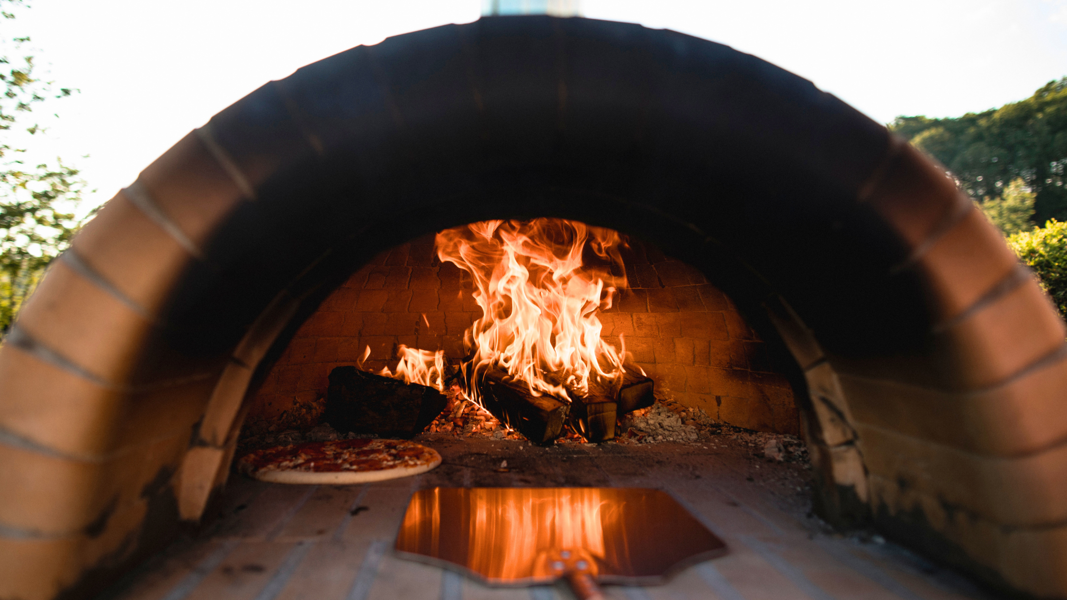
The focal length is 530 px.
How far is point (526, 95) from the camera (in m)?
0.489
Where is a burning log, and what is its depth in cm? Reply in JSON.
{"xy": [379, 404], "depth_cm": 93.7}
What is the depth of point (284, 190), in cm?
49.3
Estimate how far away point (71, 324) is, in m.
0.447
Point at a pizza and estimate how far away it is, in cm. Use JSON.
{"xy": [338, 461], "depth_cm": 76.6}
